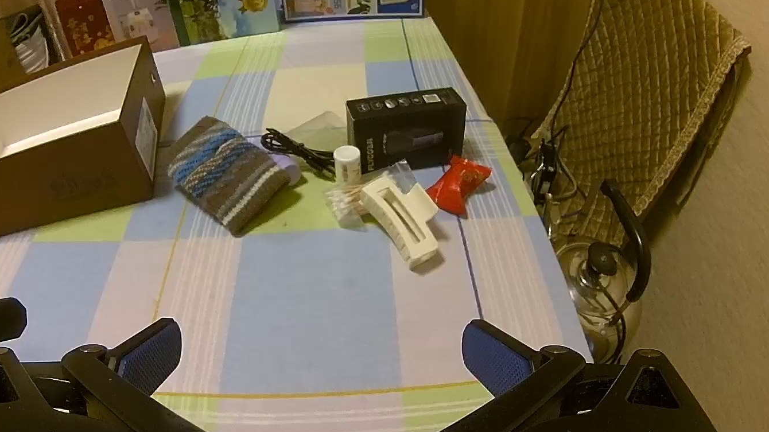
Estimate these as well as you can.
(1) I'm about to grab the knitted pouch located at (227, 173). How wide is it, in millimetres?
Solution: 96 millimetres
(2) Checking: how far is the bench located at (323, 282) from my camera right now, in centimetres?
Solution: 39.2 centimetres
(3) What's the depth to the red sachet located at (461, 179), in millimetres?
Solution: 441 millimetres
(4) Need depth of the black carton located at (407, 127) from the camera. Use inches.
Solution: 17.9 inches
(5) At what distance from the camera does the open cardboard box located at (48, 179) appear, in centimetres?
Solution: 46.1 centimetres
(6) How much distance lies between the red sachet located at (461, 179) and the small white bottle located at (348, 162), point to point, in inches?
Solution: 4.9 inches
